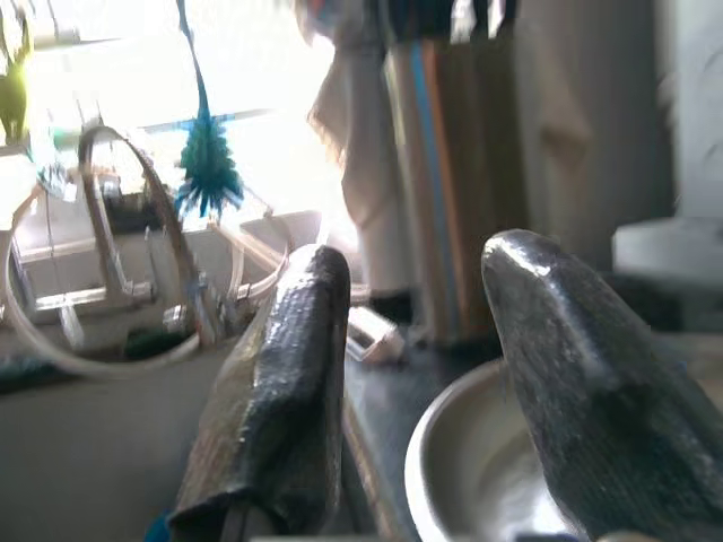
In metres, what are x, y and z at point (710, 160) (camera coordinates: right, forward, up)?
(0.339, 0.434, 0.101)

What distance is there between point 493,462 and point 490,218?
0.611 ft

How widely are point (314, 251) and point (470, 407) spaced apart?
0.538ft

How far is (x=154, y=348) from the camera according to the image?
0.49m

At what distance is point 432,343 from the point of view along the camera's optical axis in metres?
0.36

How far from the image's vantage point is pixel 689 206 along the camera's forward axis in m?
0.46

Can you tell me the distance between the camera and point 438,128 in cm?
32.8

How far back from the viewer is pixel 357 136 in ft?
1.35

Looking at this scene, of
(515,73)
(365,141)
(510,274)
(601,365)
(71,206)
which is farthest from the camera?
(71,206)

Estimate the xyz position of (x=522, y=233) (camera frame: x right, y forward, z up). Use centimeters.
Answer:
(3.3, 9.2, 0.7)

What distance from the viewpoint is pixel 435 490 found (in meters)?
0.17

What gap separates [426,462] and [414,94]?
0.825 feet

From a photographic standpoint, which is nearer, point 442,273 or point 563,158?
point 442,273

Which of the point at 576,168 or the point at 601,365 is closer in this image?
the point at 601,365

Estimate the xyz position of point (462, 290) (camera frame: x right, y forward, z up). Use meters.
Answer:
(0.078, 0.343, -0.019)

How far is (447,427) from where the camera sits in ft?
0.68

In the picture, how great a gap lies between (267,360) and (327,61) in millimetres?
435

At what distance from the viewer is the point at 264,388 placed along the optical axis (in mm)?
56

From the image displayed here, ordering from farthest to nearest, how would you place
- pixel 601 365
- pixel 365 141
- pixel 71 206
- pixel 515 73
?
1. pixel 71 206
2. pixel 365 141
3. pixel 515 73
4. pixel 601 365

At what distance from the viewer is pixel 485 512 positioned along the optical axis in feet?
0.58

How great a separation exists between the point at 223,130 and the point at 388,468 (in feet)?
0.96

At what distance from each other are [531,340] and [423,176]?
27.7 cm

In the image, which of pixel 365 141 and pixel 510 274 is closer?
pixel 510 274
